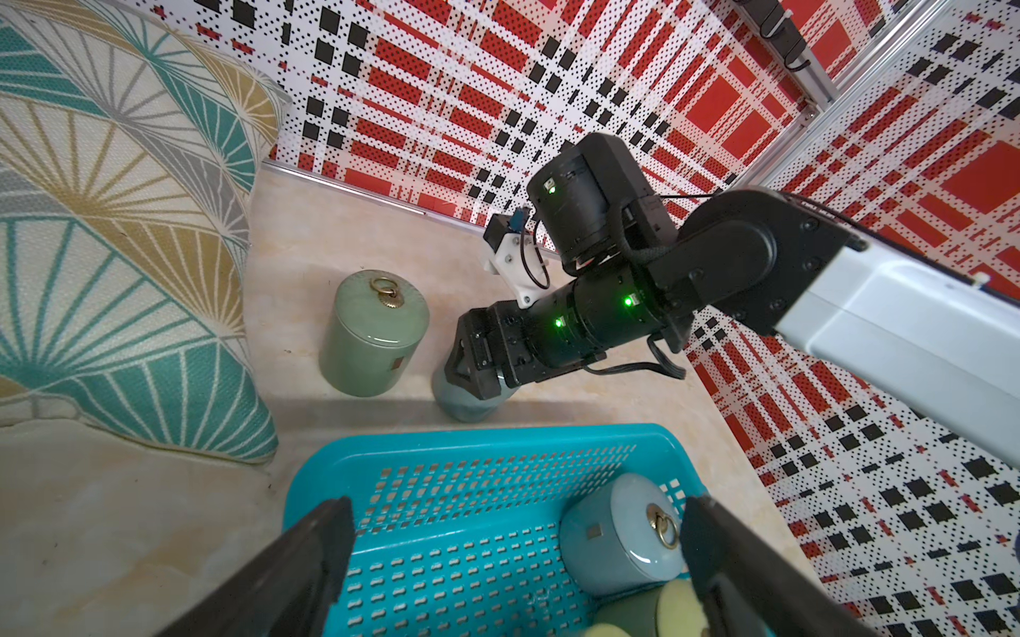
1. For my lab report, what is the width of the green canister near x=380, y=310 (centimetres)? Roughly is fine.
approximately 7 cm
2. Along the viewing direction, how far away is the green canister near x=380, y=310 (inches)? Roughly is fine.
approximately 12 in
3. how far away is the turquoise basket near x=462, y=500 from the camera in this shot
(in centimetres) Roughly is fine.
approximately 29 cm
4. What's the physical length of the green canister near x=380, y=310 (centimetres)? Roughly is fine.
approximately 11 cm
